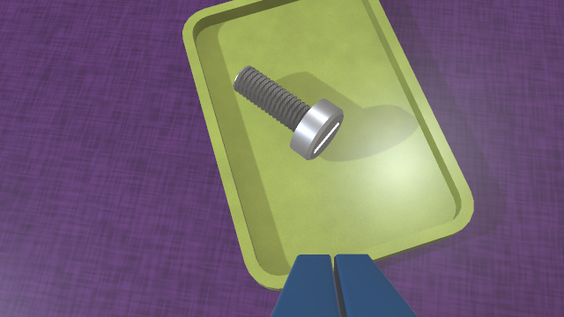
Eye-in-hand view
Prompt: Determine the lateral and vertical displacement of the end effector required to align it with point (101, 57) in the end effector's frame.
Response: 14.8 centimetres to the left, then 1.8 centimetres up.

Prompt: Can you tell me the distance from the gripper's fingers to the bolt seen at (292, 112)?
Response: 18.6 centimetres.

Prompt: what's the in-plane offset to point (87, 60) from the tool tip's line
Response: 15.8 centimetres to the left, then 1.6 centimetres up.

